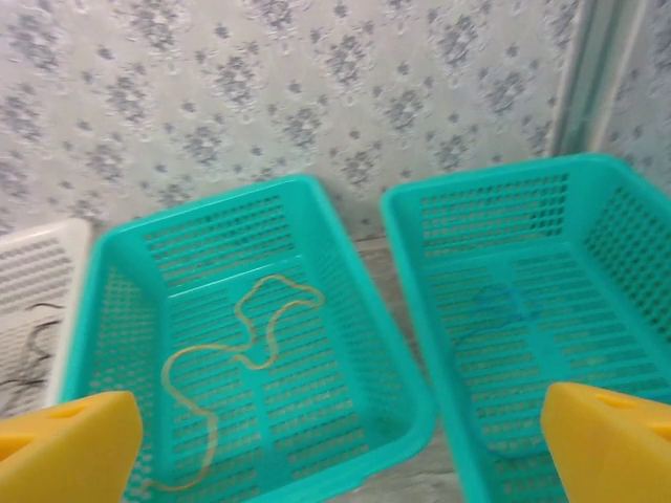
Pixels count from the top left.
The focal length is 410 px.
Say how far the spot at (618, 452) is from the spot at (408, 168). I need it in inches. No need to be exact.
18 inches.
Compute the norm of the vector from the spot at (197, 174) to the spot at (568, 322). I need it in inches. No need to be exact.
17 inches.
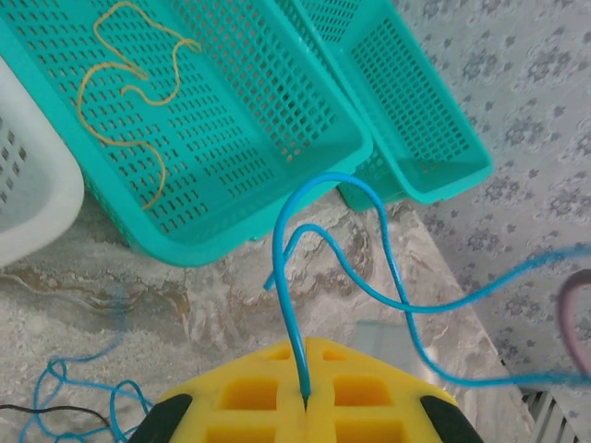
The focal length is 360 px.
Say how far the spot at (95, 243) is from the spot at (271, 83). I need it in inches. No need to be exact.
9 inches.
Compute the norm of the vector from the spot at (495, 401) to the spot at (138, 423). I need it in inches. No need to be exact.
17 inches.
